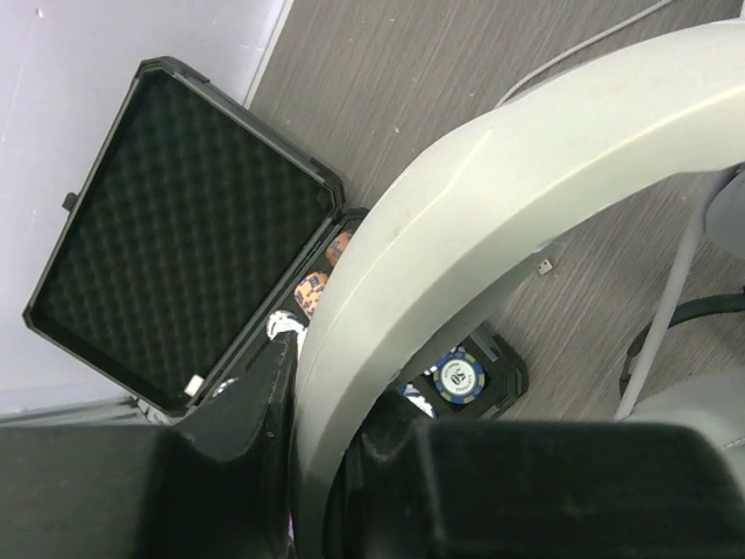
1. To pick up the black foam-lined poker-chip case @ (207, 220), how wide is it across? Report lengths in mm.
222
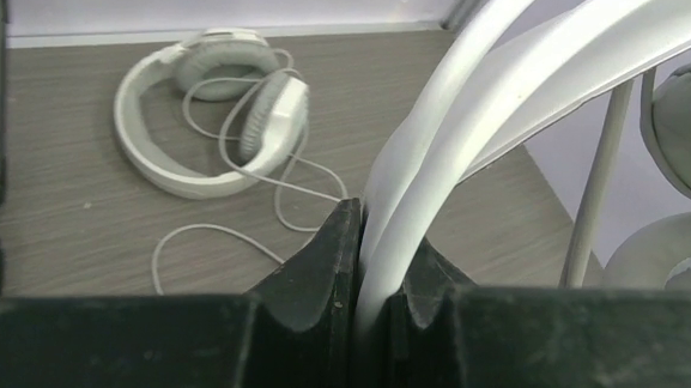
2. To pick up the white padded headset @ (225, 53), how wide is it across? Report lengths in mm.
200
